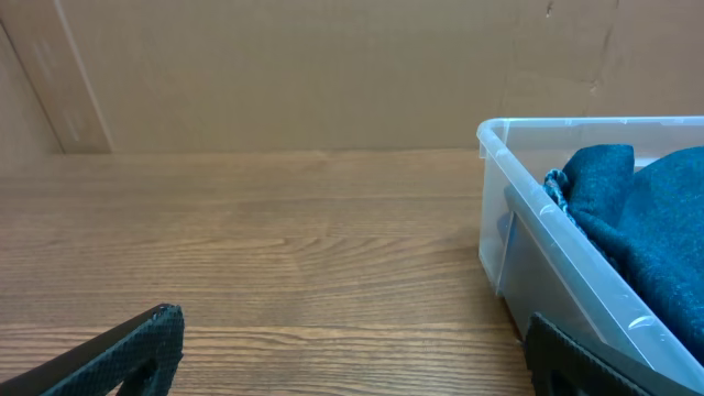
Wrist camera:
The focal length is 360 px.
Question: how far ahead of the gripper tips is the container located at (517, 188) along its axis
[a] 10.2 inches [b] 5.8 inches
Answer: b

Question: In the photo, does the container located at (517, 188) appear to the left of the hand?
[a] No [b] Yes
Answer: a

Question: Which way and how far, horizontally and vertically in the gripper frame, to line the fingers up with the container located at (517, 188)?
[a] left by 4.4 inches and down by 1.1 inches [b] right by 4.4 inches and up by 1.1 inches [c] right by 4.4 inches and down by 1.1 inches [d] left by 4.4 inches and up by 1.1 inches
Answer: c

